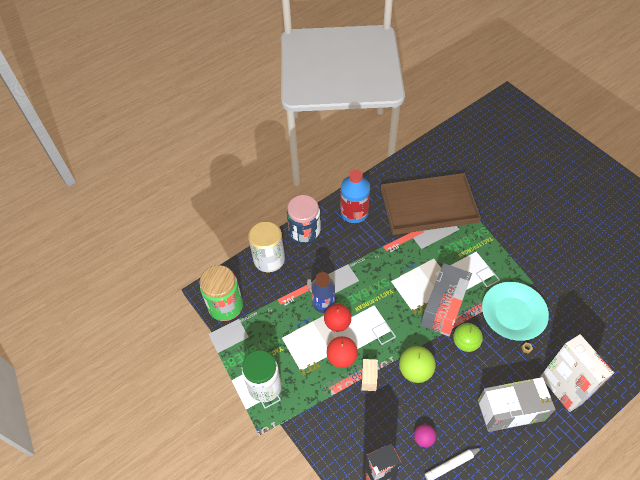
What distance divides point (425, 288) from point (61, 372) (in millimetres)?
1400

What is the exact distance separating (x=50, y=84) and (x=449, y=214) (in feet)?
7.316

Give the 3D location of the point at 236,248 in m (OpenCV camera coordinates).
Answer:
(-0.324, 0.033, 2.415)

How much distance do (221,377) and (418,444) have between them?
1.064 metres

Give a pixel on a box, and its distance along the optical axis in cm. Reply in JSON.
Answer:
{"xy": [515, 404], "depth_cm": 119.3}

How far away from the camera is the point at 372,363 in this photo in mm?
1279

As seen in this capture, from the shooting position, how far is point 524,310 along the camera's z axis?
1.377 meters

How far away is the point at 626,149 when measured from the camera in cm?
263.4

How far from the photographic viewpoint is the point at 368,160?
263.7cm

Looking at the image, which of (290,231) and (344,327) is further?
(290,231)

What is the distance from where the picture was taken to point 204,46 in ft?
10.021

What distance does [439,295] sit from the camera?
1322 mm

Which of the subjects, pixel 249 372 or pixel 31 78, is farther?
pixel 31 78

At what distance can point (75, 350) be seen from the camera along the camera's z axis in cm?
220.1

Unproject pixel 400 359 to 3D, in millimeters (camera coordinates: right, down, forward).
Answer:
(166, 246, 1282)

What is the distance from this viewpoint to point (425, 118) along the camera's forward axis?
2.759m

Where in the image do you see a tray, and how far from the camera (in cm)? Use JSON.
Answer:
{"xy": [429, 204], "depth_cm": 154.0}

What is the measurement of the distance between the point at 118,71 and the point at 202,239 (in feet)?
3.562

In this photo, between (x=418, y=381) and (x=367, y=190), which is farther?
(x=367, y=190)
